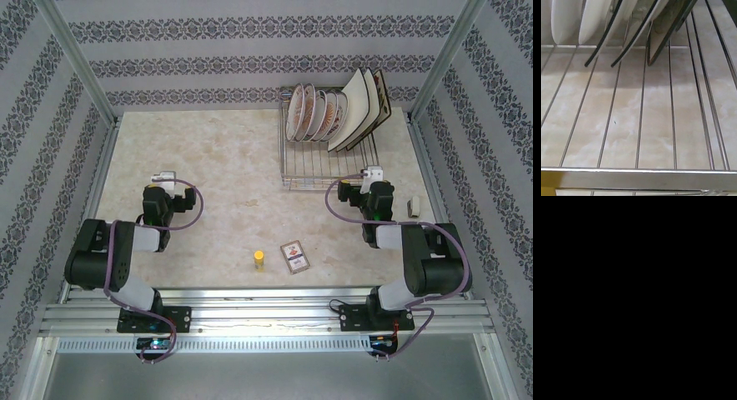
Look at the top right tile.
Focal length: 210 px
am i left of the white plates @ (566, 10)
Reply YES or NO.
NO
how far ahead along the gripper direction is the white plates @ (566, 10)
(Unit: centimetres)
roughly 16.7 centimetres
